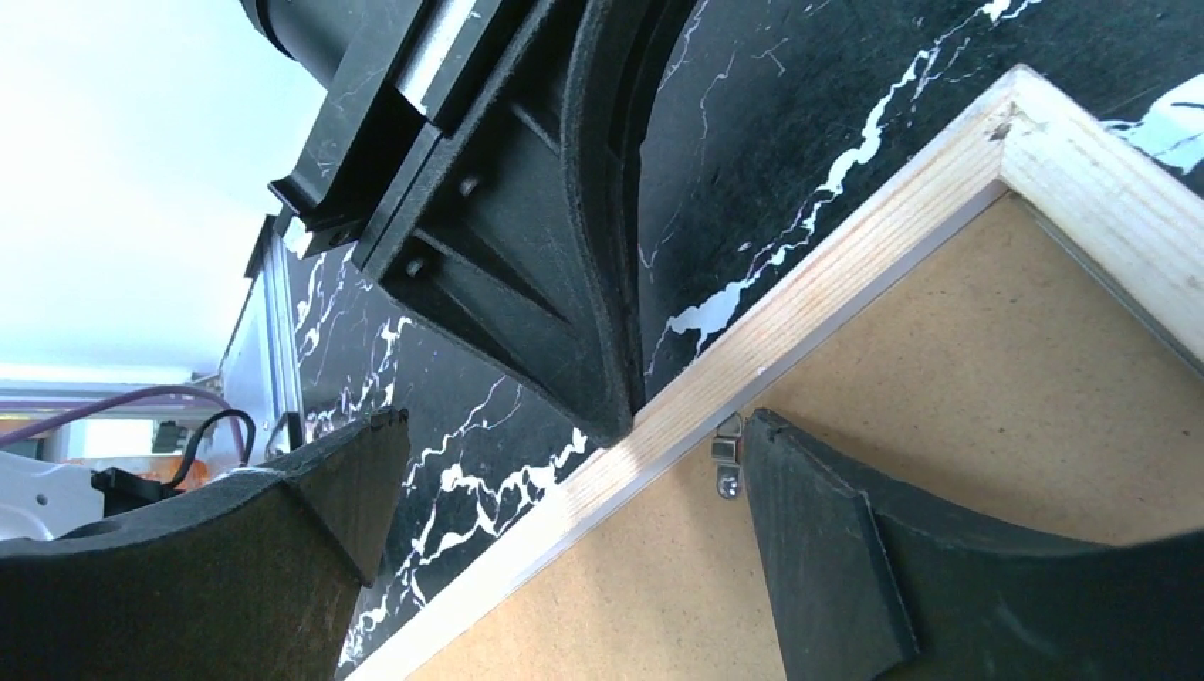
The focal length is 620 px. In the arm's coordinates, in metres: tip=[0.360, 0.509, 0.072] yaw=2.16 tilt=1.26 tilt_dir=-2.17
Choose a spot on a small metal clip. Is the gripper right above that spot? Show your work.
Small metal clip: pixel (727, 457)
Where the gripper would land: (672, 426)
Gap right in the picture ≈ 0.018 m
Gap up in the picture ≈ -0.009 m
Picture right, in the arm's axes = (cos(yaw), sin(yaw)) = (cos(2.16), sin(2.16)) = (-0.556, 0.831)
Picture up, in the arm's axes = (-sin(yaw), cos(yaw)) = (-0.831, -0.556)
Move = gap right × picture right + gap up × picture up = 0.018 × (-0.556, 0.831) + (-0.009) × (-0.831, -0.556) = (-0.003, 0.020) m
Target = tip + move = (0.360, 0.509) + (-0.003, 0.020) = (0.357, 0.529) m
Distance to move = √((-0.003)² + 0.020²) = 0.02022 m
Lined up (within 0.02 m)? 0.02022 ≥ 0.02, so no
